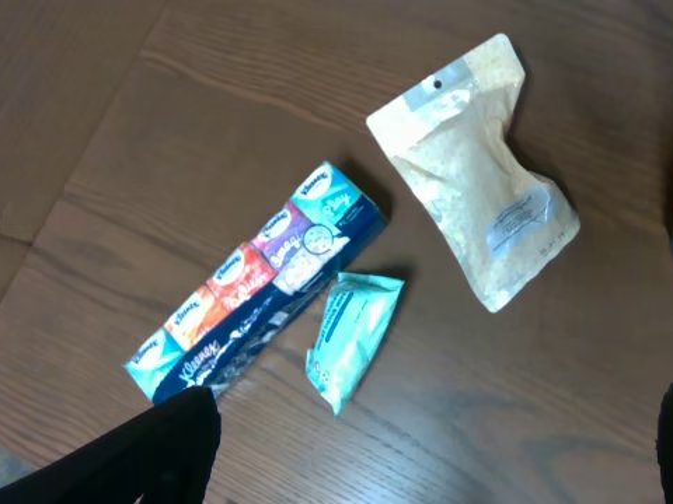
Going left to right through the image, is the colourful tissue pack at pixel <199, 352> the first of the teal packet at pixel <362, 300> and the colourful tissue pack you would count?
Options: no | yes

yes

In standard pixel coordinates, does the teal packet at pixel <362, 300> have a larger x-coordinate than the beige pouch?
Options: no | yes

no

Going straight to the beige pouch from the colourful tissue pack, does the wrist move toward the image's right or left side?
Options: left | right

right

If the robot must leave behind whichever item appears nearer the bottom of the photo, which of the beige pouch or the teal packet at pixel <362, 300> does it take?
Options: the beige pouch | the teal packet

the beige pouch

